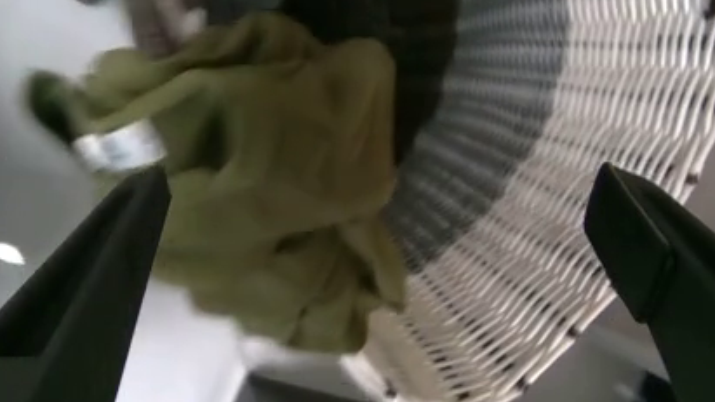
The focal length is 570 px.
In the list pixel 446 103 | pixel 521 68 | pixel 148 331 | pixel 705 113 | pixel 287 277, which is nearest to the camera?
pixel 287 277

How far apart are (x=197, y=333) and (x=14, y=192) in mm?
278

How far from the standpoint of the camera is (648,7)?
37.8 cm

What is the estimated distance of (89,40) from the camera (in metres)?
0.61

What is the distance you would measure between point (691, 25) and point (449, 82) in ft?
0.81

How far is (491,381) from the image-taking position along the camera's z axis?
0.36 m

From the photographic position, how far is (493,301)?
40.7cm

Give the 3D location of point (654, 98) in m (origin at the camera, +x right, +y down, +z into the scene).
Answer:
(0.198, -0.069, 0.376)

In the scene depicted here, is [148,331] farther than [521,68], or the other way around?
[148,331]

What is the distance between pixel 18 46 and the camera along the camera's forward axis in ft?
1.89

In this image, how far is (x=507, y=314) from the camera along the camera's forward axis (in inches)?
15.48

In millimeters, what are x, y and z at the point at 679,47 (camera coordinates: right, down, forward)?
(207, -99, 362)

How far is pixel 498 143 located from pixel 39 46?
19.27 inches

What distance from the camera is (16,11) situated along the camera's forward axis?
0.57m

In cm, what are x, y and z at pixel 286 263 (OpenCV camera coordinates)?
(-3.1, 2.7, 24.5)

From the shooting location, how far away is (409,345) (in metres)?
0.38

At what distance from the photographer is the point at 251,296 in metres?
0.25

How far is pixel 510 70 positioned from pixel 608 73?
0.10 meters

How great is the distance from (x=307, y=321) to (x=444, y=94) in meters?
0.37

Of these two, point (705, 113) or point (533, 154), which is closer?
point (705, 113)

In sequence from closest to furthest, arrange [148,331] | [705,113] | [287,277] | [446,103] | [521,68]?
[287,277], [705,113], [521,68], [446,103], [148,331]

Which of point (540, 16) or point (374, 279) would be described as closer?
point (374, 279)

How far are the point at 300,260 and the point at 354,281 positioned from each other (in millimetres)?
33
